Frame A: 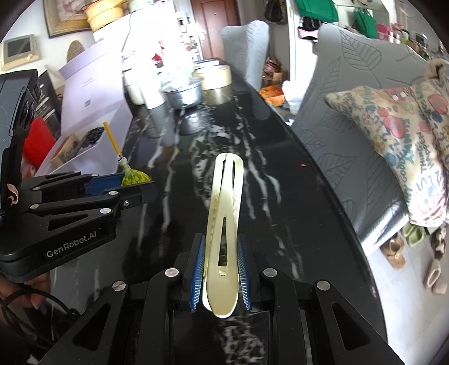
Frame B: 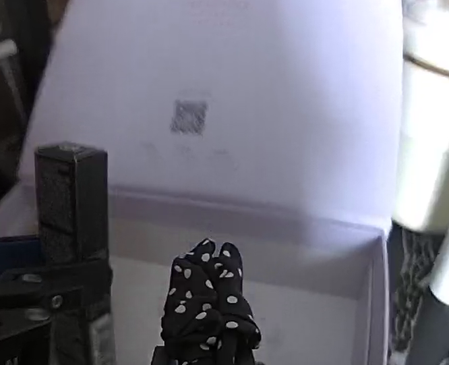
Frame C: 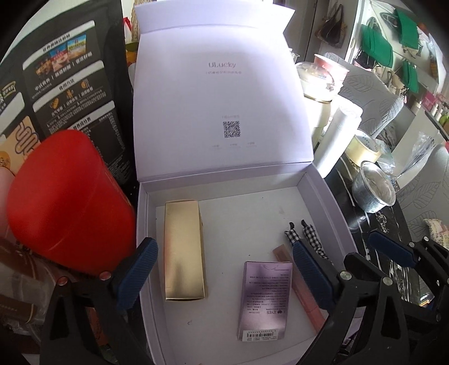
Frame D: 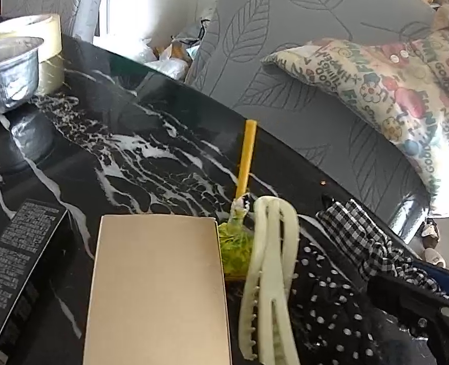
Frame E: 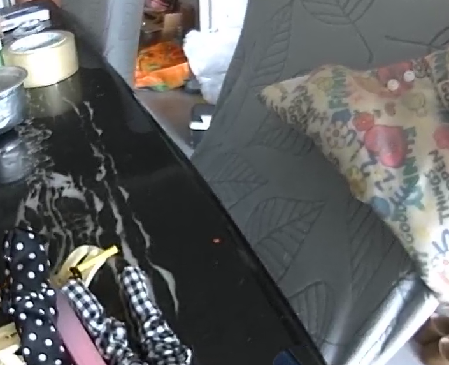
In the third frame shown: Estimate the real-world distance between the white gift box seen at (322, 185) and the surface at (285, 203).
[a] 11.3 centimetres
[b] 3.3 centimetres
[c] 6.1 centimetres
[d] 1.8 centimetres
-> c
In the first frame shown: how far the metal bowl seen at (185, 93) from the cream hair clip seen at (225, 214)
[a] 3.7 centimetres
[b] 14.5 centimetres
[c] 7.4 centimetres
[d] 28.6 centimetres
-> d
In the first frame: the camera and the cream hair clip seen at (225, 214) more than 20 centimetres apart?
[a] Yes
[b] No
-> b
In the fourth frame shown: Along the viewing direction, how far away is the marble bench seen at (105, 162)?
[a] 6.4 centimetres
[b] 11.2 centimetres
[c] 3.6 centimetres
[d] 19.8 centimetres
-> d
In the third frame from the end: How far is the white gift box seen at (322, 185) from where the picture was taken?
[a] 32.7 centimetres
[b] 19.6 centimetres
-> b
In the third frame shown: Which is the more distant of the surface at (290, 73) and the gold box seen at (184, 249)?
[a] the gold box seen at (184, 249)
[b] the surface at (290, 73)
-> b
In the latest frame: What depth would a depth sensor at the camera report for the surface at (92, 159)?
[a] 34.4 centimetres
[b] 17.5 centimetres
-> a
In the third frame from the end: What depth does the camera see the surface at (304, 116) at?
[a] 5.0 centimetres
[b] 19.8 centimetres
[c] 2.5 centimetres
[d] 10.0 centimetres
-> b
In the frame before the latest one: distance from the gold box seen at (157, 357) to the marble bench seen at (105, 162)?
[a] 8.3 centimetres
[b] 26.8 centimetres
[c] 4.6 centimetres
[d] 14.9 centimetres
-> d
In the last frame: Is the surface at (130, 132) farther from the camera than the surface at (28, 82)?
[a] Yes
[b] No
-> b
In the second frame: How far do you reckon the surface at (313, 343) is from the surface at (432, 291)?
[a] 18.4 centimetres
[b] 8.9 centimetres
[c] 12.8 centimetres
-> b
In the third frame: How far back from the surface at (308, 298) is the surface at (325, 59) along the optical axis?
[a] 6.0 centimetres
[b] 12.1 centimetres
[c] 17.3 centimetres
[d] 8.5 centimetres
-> d
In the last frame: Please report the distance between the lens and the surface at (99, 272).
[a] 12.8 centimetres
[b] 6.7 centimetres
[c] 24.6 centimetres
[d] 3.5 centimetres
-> c
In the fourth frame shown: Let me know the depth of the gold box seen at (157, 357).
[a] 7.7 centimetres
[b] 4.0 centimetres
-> a
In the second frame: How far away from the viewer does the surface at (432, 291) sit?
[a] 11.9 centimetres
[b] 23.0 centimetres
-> b
